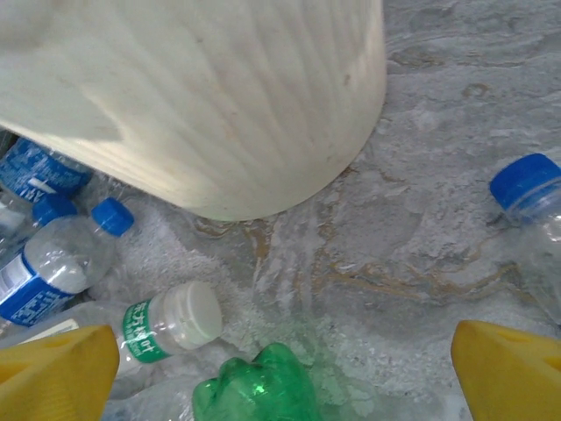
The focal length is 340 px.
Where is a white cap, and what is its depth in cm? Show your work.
Location: (191, 303)
Opposite edges: (185, 284), (202, 345)
Span in the image = sqrt((202 - 185)**2 + (345 - 284)**2) = 63 px
Real span ~ 3.8 cm
Distance = focal length * real span / span in the image = 340 * 3.8 / 63 = 20.5 cm
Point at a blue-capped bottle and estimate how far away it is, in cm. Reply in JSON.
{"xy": [527, 188], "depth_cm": 16.1}
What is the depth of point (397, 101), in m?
0.245
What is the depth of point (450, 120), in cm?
22.5
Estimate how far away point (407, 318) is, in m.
0.193
